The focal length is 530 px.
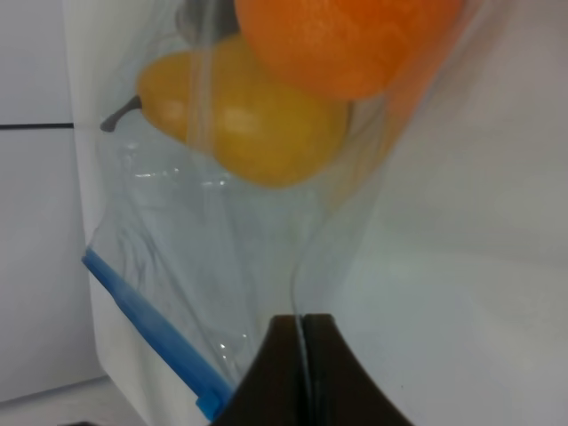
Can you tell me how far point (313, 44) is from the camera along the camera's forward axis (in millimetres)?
168

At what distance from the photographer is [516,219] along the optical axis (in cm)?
19.5

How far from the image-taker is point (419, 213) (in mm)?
233

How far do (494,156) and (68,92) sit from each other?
0.66 m

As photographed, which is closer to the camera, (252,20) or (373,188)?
(252,20)

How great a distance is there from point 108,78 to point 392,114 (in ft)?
1.42

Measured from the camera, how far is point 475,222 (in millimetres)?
209

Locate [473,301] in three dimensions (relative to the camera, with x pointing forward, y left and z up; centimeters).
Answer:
(21.4, -7.5, -3.5)

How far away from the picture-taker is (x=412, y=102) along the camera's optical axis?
8.94 inches

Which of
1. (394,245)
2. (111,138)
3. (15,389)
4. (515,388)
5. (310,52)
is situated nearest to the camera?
(310,52)

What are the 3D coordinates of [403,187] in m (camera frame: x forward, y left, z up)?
(0.239, -0.053, 0.011)

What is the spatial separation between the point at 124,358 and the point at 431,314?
0.52 m

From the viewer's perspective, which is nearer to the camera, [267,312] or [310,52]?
[310,52]

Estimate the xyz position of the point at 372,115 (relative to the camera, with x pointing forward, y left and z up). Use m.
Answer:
(0.241, -0.039, 0.044)

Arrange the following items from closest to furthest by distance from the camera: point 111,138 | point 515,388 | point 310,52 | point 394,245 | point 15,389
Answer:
point 310,52 → point 515,388 → point 394,245 → point 111,138 → point 15,389

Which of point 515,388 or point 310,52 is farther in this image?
point 515,388

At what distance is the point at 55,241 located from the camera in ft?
2.46

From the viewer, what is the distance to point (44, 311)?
0.76m

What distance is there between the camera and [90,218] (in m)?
0.73

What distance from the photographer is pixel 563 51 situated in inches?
6.83

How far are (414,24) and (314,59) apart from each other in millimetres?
32

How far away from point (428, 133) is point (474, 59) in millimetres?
35

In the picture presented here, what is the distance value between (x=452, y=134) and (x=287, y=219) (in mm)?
128
